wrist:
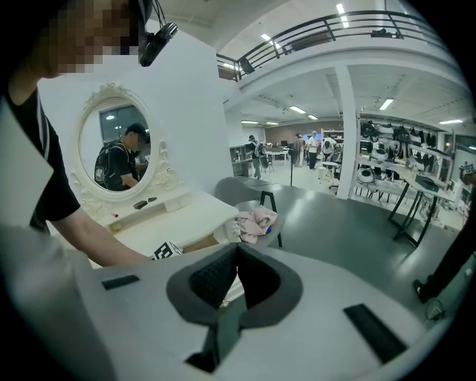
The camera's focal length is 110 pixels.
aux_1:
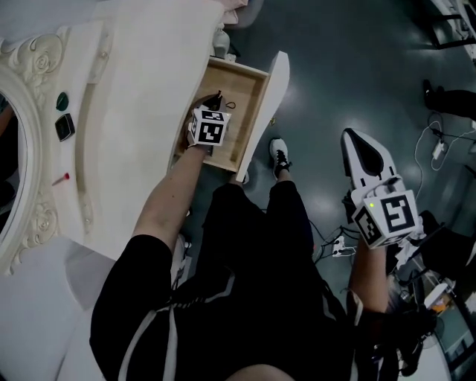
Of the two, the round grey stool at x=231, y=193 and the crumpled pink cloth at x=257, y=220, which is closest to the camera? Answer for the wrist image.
The crumpled pink cloth.
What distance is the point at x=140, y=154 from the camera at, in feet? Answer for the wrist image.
1.8 ft.
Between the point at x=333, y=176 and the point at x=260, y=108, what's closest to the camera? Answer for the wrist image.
The point at x=333, y=176.
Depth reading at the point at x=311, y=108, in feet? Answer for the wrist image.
12.0 ft.
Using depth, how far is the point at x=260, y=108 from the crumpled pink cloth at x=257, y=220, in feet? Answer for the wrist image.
15.9 ft.
